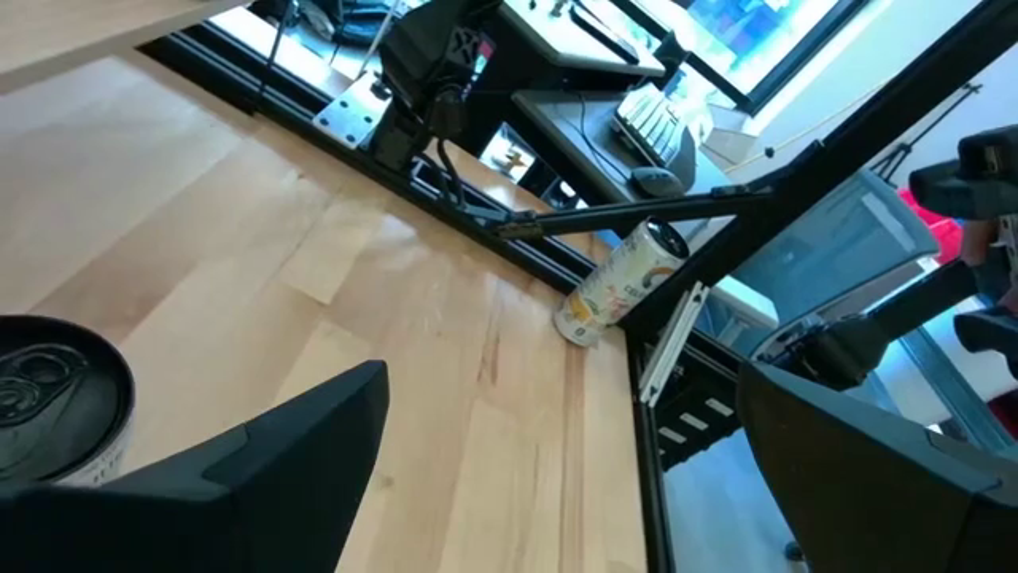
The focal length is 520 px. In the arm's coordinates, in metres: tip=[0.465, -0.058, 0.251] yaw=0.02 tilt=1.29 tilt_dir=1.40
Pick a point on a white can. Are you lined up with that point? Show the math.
White can: pixel (648, 257)
Going straight down, the gripper lands: below the picture
Offset right in the picture ≈ 0.209 m
Offset up in the picture ≈ 0.327 m
Picture right, in the arm's axes = (cos(yaw), sin(yaw)) = (cos(0.02), sin(0.02)) = (1.000, 0.020)
Picture up, in the arm's axes = (-sin(yaw), cos(yaw)) = (-0.020, 1.000)
Move = offset right × picture right + offset up × picture up = 0.209 × (1.000, 0.020) + 0.327 × (-0.020, 1.000) = (0.202, 0.331) m
New position = tip + move = (0.465, -0.058) + (0.202, 0.331) = (0.667, 0.273) m
Length of the move = √(0.202² + 0.331²) = 0.388 m
Lined up (within 0.02 m)? 0.388 ≥ 0.02, so no
